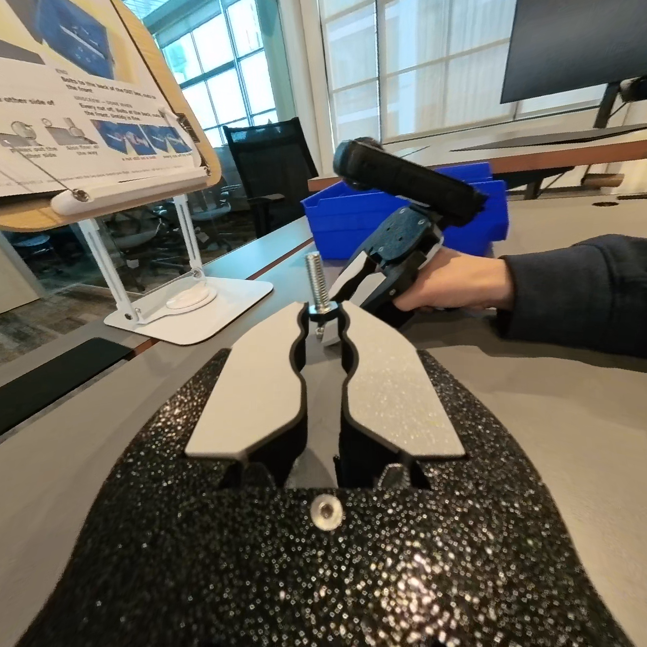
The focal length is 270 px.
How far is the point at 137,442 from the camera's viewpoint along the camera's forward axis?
6.5cm

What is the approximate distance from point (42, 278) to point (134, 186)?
14.048 ft

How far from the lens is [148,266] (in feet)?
9.374

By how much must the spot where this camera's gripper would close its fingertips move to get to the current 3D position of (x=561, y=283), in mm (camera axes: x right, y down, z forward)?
(186, -22, 69)

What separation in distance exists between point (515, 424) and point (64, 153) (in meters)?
0.440

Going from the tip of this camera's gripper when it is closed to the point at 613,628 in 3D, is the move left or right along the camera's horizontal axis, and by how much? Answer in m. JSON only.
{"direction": "right", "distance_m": 0.043}

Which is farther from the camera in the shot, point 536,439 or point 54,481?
point 54,481

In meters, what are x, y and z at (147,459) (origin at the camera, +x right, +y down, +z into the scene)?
(-0.040, 0.031, 0.062)

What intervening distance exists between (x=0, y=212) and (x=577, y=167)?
4.200 meters

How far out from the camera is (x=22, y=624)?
13.0cm

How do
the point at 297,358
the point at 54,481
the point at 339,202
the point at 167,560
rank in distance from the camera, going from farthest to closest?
the point at 339,202
the point at 54,481
the point at 297,358
the point at 167,560

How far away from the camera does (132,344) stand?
34.1cm

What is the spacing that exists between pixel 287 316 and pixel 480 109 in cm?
422.9

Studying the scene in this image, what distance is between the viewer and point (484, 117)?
3091mm

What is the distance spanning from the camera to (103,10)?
32.6 centimetres

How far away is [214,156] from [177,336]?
31.0cm

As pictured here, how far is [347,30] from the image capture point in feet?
10.719

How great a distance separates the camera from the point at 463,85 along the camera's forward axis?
9.969ft

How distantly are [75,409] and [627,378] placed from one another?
454 mm

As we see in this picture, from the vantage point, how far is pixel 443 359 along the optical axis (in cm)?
23.6

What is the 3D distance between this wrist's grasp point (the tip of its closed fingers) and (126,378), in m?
0.257

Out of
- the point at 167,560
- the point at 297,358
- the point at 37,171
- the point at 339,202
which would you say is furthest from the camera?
the point at 339,202

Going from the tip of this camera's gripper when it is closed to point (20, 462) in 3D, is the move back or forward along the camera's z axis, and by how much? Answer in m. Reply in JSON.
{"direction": "forward", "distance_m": 0.068}

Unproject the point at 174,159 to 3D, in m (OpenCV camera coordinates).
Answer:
(-0.201, -0.221, 0.365)

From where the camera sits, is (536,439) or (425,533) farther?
(536,439)

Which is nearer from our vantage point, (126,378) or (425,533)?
(425,533)

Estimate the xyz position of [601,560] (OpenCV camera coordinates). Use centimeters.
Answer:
(12.1, 10.3, 11.8)
